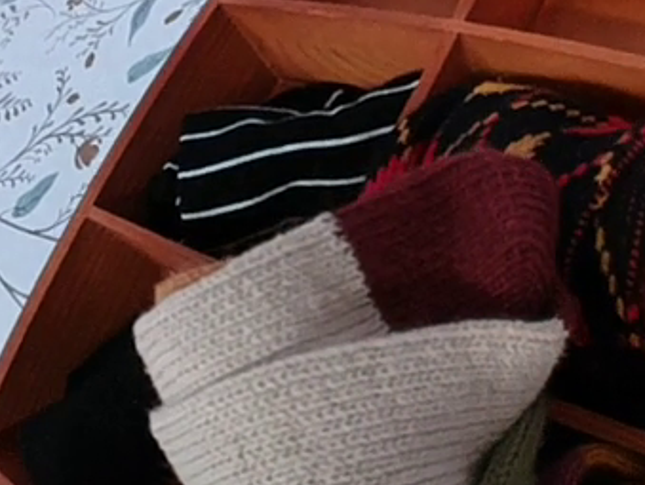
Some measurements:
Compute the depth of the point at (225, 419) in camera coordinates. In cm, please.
7.4
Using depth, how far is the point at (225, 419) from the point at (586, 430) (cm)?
7.1
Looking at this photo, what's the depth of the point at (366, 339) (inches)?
3.2
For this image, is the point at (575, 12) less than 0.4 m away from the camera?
Yes.
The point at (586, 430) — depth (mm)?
109
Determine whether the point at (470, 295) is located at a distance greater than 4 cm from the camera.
Yes.
